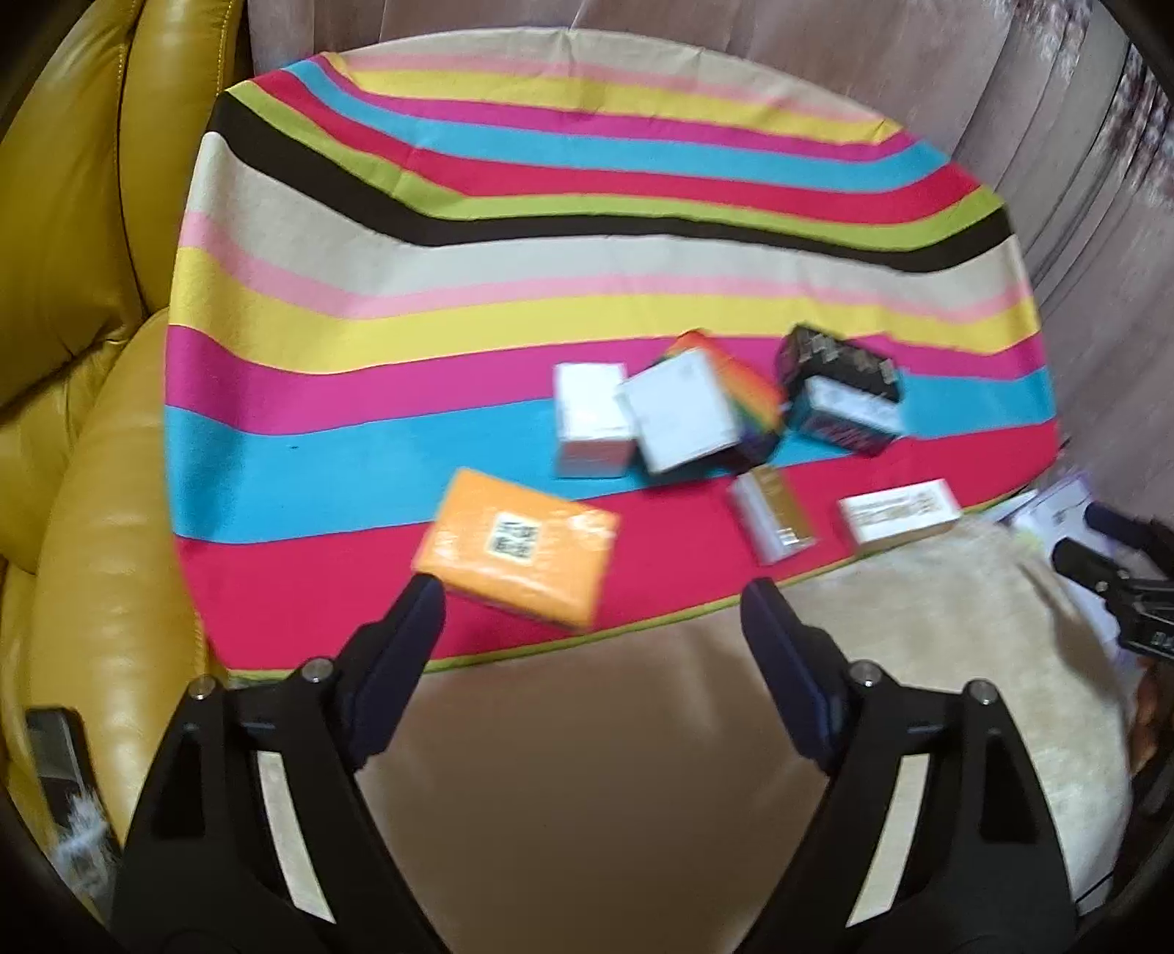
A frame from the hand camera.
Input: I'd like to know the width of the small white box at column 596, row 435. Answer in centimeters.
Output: 3 cm
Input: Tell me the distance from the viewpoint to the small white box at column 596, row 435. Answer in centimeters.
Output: 20 cm
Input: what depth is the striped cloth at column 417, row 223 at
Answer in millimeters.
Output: 316 mm
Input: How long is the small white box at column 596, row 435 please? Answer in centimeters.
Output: 5 cm
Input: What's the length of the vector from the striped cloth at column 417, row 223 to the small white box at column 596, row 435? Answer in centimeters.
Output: 26 cm
